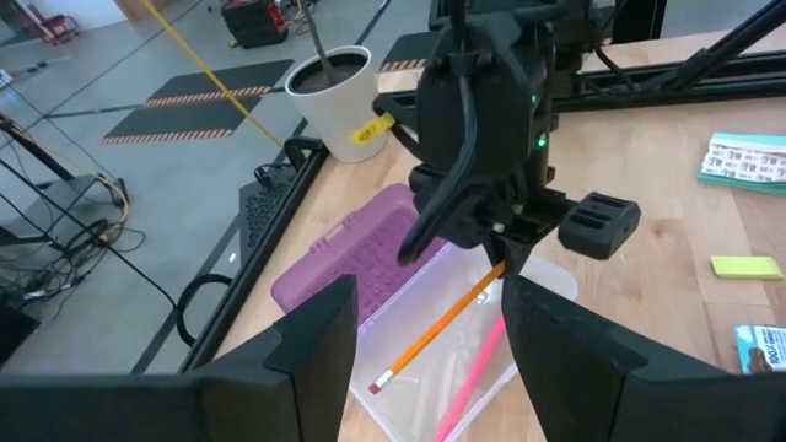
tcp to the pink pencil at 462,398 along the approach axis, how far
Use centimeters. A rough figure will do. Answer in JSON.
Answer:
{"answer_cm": 18}
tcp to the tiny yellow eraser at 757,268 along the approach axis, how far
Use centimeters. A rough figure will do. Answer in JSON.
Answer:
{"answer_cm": 22}
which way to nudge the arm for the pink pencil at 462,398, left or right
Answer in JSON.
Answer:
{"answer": "right"}
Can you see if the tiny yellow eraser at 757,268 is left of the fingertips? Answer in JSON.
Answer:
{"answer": false}
